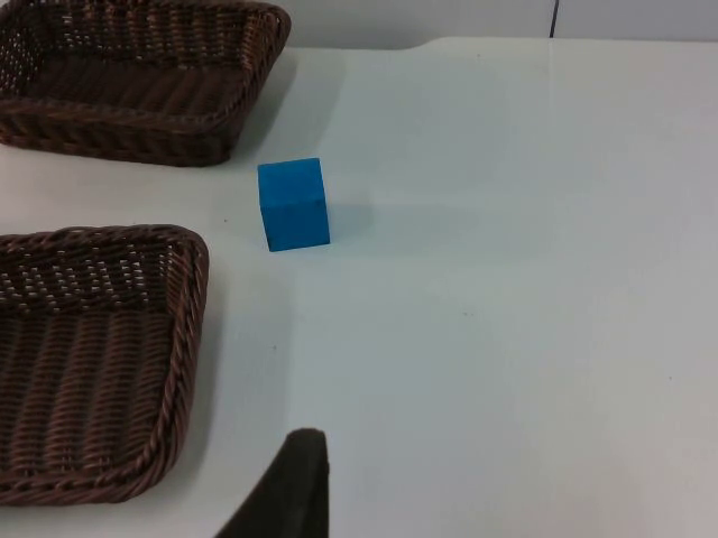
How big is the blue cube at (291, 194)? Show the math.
Physical size ~ 6.6 cm
Endpoints: (287, 163), (299, 247)
Size in the image = sqrt((299 - 287)**2 + (247 - 163)**2) = 85 px
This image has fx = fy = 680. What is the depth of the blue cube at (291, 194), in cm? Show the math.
Depth = focal length * physical size / size in the image = 680 * 6.6 / 85 = 52.8 cm
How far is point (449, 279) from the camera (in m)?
0.51
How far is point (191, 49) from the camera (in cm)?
68.1
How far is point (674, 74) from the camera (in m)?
0.66
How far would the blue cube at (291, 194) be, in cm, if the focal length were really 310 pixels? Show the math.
Depth = focal length * physical size / size in the image = 310 * 6.6 / 85 = 24.1 cm
